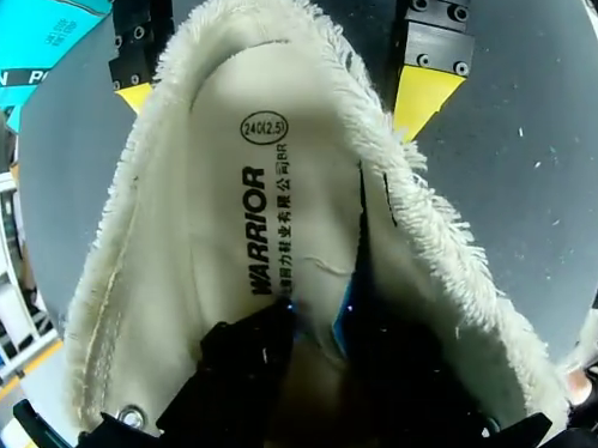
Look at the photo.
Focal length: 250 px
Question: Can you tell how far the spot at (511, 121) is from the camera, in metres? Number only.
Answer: 0.078

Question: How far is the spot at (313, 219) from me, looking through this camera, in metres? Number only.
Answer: 0.089

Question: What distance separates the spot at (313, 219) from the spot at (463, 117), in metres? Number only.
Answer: 0.076

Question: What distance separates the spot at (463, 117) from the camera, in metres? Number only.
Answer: 0.083

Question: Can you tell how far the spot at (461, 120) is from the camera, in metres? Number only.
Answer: 0.083

